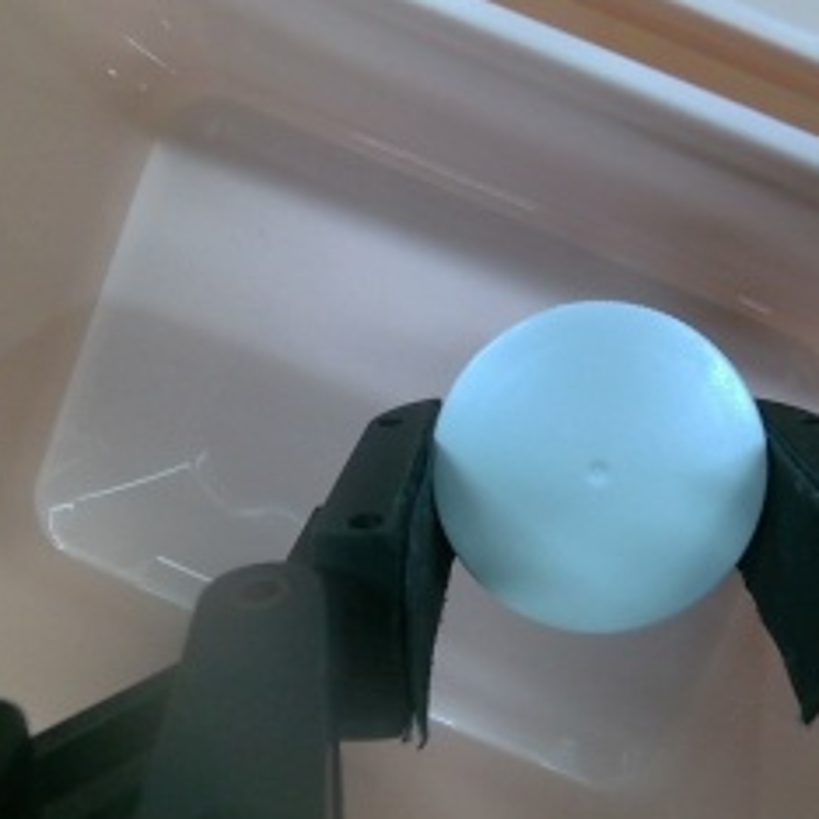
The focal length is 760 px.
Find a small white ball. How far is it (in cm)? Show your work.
Position in the image: (600, 484)
Endpoints: (435, 467), (764, 467)
Apparent size = 764 − 435 = 329 px
Actual size ≈ 3.9 cm
Distance = focal length × actual size / apparent size = 760 × 3.9 / 329 = 9.0 cm
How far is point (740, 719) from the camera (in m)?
0.22
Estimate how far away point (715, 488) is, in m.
0.09
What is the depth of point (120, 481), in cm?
22.8
